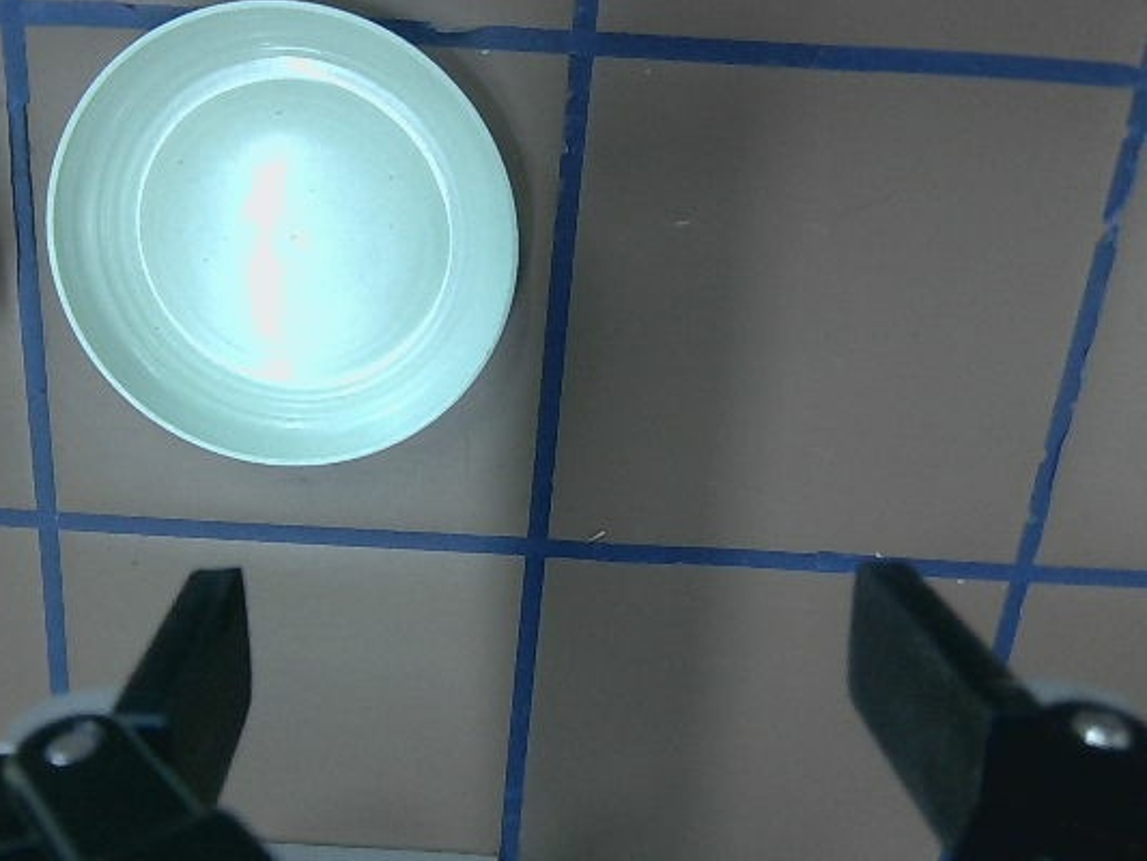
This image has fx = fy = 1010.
1. Measure the width of the plate from the image. In centimetres, please. Reply in plain English.
My estimate is 19.3 centimeters.
2. camera to the plate distance pls
In centimetres, please. Reply in plain English.
43.1 centimeters from the camera.
